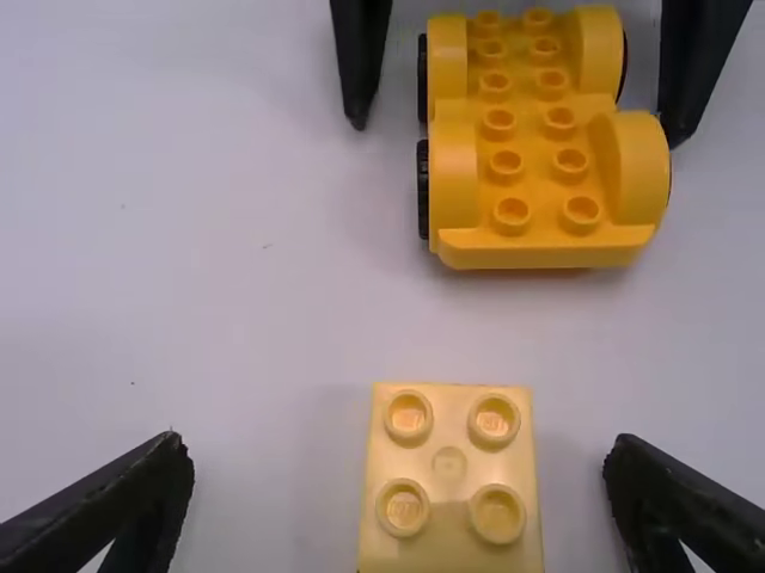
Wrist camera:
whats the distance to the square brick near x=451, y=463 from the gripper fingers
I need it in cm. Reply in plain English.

The gap is 1.4 centimetres.

